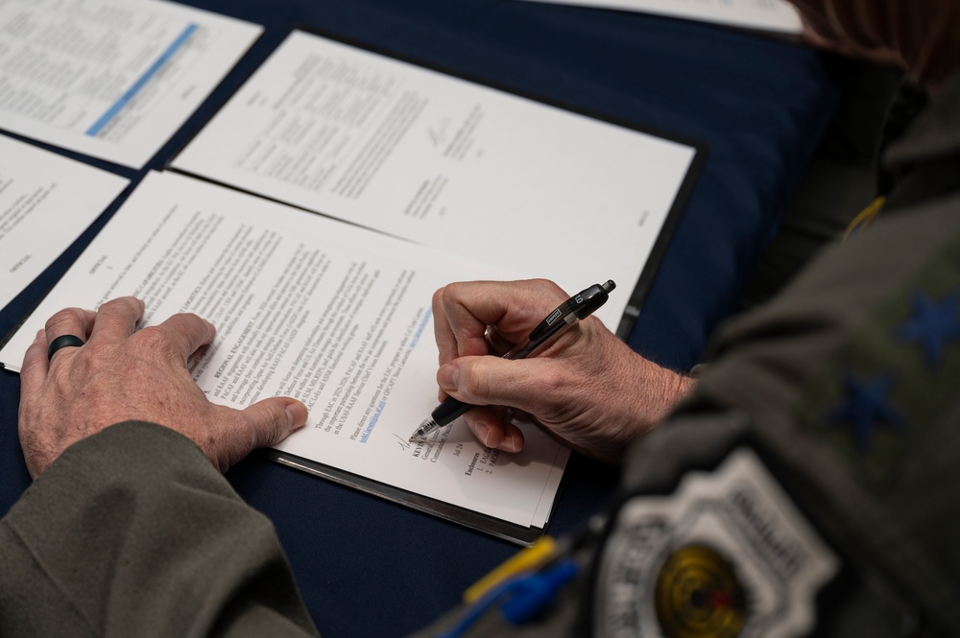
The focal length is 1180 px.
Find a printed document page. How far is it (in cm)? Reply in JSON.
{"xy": [445, 166], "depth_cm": 70.2}
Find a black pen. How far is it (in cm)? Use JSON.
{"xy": [527, 349], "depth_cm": 56.7}
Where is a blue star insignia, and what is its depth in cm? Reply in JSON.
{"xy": [866, 408], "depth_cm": 35.0}
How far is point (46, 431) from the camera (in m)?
0.54
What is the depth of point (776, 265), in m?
0.90
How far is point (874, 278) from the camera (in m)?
0.36
